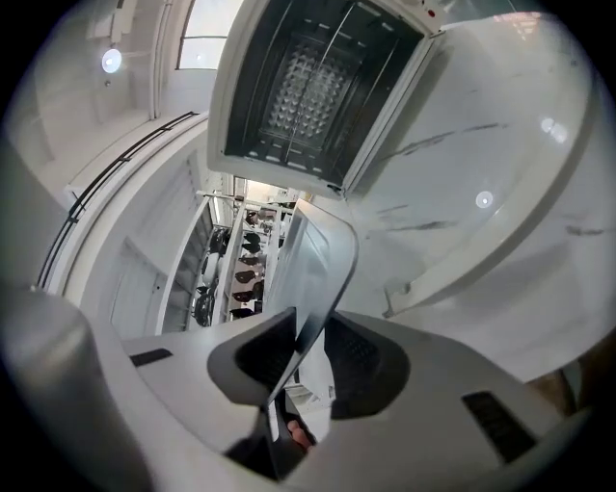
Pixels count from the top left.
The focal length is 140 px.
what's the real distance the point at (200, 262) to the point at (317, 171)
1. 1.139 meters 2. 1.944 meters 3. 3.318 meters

2

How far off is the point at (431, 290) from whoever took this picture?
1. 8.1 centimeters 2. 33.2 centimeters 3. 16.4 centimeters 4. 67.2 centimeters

1

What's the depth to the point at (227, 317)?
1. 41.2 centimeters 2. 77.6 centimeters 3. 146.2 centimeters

3

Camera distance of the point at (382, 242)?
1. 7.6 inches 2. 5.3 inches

1

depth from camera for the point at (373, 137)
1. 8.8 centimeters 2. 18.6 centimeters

2

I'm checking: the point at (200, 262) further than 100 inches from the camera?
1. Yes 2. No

2

